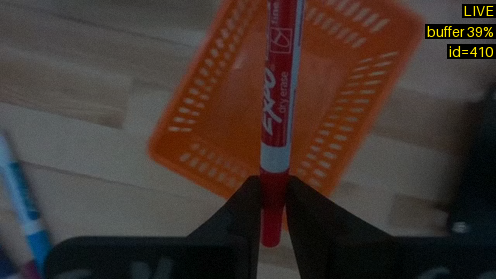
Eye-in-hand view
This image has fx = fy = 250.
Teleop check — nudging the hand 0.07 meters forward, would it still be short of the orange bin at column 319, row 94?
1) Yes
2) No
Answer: 1
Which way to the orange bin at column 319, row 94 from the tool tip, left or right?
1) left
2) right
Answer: 2
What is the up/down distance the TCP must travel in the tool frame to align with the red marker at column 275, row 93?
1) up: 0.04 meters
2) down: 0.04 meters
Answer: 1
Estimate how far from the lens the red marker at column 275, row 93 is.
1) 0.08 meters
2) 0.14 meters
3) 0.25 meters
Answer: 1
